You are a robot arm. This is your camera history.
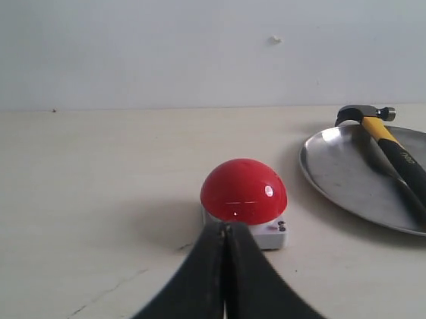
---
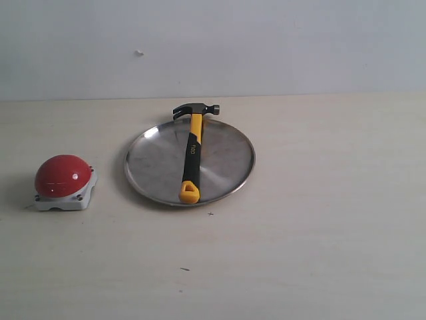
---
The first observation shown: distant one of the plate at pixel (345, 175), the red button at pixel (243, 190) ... the plate
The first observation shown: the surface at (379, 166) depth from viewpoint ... 51 cm
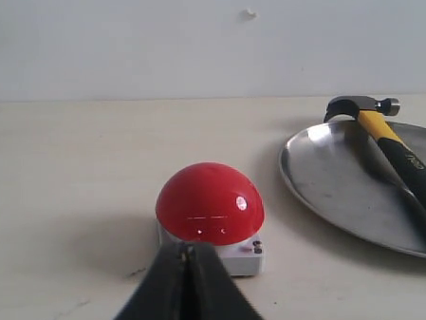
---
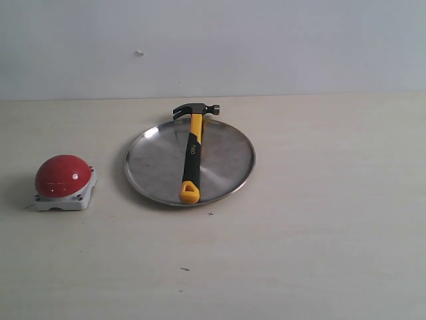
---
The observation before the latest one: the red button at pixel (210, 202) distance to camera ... 35 cm
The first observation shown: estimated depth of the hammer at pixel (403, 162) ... 45 cm
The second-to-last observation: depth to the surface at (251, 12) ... 63 cm
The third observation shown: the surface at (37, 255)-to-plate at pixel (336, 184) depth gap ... 11 cm
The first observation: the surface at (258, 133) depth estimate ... 61 cm
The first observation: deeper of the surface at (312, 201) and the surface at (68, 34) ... the surface at (68, 34)
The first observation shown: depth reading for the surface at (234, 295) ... 8 cm
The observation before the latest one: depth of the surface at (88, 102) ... 67 cm
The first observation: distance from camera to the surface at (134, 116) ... 66 cm
